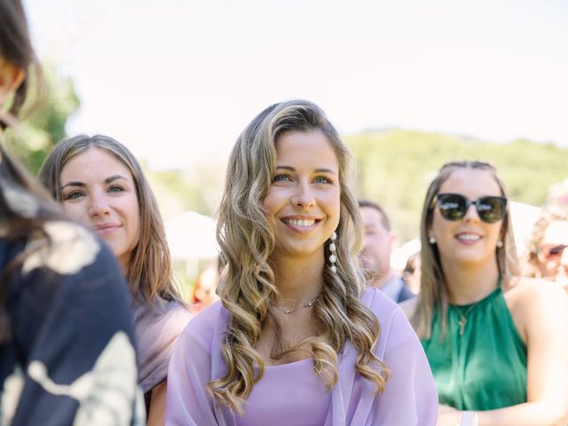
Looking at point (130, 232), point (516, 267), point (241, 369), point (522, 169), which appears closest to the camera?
point (241, 369)

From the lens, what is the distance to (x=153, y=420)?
3053mm

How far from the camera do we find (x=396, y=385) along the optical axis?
8.52 ft

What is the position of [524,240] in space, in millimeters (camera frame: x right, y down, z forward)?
(1979, 222, 5914)

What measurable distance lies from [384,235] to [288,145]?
3733 mm

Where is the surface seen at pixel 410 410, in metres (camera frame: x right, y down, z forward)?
(0.45, 0.70, 2.57)

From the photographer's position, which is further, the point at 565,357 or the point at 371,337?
the point at 565,357

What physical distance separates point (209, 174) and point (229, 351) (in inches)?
2303

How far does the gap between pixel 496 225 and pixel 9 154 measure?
334 centimetres

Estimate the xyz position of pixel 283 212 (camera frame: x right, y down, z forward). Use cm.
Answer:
(0, 0, 285)

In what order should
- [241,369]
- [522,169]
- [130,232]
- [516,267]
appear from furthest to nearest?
[522,169] > [516,267] > [130,232] > [241,369]

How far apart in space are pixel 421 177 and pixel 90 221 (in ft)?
180

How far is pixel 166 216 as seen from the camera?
119 feet

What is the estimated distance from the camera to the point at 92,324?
1173mm

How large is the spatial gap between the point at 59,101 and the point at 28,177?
66.0ft

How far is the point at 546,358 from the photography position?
12.1 feet

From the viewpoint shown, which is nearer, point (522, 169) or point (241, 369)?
point (241, 369)

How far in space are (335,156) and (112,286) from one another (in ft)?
6.08

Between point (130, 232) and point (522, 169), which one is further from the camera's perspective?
point (522, 169)

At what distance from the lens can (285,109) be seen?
293 centimetres

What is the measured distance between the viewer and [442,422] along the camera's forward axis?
349 centimetres

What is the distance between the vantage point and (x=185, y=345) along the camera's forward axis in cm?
280

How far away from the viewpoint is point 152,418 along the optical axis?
121 inches
